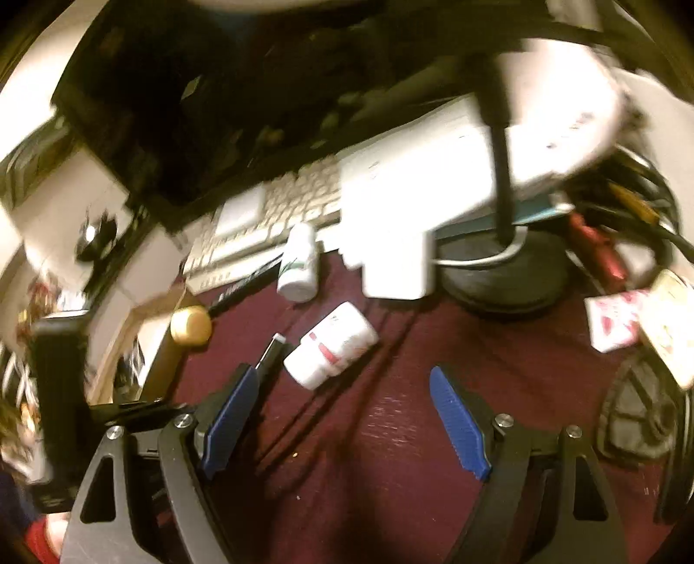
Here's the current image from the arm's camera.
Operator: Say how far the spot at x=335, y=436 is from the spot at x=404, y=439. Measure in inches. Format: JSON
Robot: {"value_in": 1.8}
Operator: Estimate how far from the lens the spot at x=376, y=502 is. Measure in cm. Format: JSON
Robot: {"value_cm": 11.6}
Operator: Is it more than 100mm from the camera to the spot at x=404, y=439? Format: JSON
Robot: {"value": true}
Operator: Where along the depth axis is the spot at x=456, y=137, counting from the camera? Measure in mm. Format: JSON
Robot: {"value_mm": 202}
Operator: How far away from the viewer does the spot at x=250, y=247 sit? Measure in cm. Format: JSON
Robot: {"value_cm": 31.9}
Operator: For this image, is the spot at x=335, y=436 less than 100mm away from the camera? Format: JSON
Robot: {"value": false}
